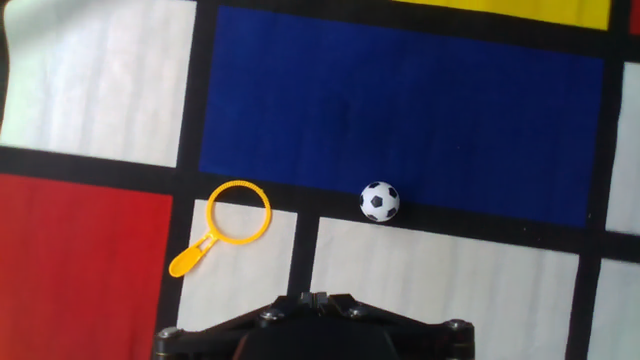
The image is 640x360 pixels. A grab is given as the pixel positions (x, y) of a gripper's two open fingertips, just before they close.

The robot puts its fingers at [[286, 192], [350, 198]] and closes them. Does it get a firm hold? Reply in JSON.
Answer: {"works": false, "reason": "misses"}

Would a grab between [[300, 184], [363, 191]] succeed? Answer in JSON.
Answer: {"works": false, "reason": "finger_hits_object"}

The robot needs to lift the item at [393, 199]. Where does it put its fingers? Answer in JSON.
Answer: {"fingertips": [[365, 228], [390, 172]]}

